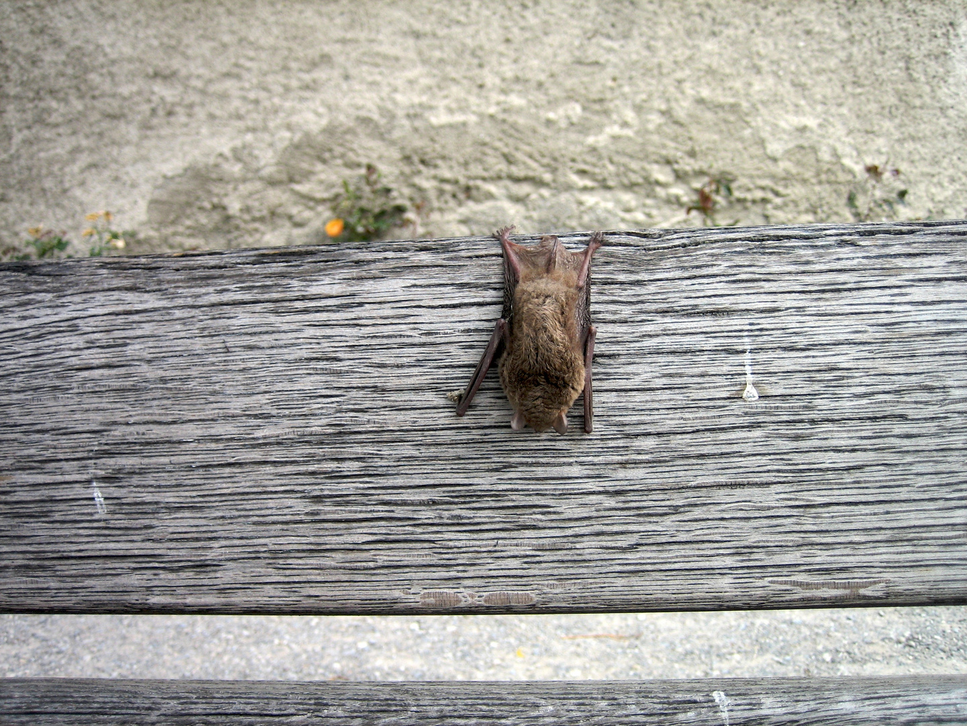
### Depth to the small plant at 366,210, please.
About 18.5 in.

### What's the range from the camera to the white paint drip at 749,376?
Maybe 7.2 in.

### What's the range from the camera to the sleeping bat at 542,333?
I'd say 7.6 in.

